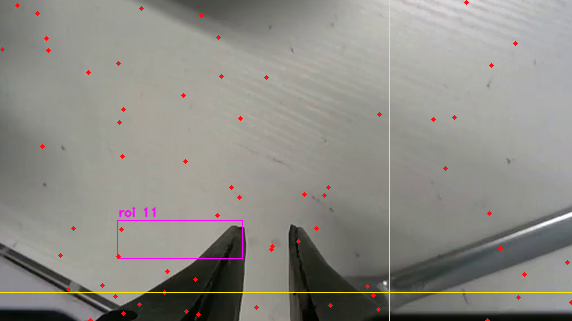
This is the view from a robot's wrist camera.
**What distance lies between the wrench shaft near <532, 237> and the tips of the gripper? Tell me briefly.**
Approximately 16.2 cm.

